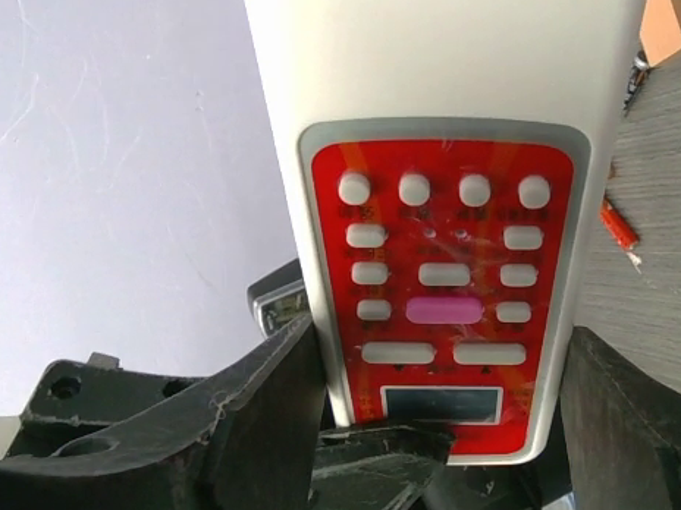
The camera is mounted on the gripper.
Can you see whether the point at (543, 469) or the point at (144, 339) is farther from the camera? point at (144, 339)
Find out if the point at (586, 416) is farther than 16 cm from the camera
True or false? false
If I'm looking through this camera, how far away is the point at (350, 227)? Measure in cm. A rough figure will do. 11
What's the camera depth reading for the point at (364, 440)? Measure in cm. A rough figure will do. 15
Estimate depth: the point at (649, 340). Measure in cm. A rough figure will do. 37
Let me know the depth of the point at (372, 115). Measure in cm. A rough figure will do. 10
How far from the point at (144, 339) is the point at (649, 340)? Measure in cm. A rough figure will do. 49
